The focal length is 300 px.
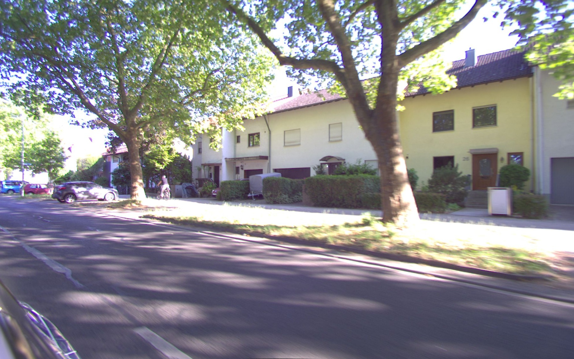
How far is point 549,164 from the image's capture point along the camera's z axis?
1401 centimetres

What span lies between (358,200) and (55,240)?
1230cm

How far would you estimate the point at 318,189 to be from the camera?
16295mm

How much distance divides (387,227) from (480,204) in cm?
1130

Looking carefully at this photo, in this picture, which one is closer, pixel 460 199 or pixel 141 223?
pixel 141 223

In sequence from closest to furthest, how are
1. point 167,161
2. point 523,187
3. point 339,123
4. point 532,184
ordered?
1. point 523,187
2. point 532,184
3. point 339,123
4. point 167,161

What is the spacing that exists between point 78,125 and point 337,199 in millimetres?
15348

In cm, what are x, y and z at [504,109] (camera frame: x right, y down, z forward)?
(1216, -369, 1632)

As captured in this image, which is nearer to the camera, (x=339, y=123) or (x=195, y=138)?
(x=195, y=138)

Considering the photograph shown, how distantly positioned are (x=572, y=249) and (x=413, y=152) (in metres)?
14.1

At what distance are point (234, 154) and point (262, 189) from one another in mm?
7797

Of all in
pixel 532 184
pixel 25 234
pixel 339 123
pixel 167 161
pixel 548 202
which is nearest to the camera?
pixel 25 234

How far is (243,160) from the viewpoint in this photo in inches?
1038

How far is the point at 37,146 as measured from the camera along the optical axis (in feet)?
121

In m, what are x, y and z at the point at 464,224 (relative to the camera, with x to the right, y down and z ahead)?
(5.55, 1.36, 9.10)

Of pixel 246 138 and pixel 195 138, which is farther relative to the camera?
pixel 246 138

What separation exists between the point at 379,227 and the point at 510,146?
544 inches

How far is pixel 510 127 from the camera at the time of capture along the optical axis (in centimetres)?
1615

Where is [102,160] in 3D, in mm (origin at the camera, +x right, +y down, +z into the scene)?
(-27901, -2659, 46380)

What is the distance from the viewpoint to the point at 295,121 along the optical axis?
24096mm

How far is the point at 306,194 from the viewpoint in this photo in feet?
56.5

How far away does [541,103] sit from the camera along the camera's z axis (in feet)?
46.4

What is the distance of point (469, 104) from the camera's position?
57.1 ft
